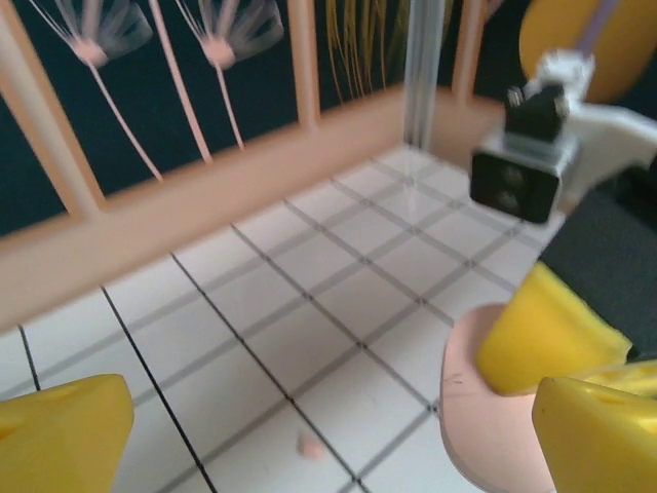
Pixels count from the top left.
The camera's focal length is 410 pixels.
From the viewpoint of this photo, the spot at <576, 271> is 11.8 cm away.
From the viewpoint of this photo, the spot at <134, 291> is 53.8 cm away.
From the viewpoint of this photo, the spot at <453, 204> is 65.2 cm away.
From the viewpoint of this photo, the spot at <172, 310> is 50.8 cm away.
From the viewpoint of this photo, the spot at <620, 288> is 11.3 cm away.
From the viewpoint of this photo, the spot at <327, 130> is 69.7 cm away.
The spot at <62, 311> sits 51.5 cm from the camera.
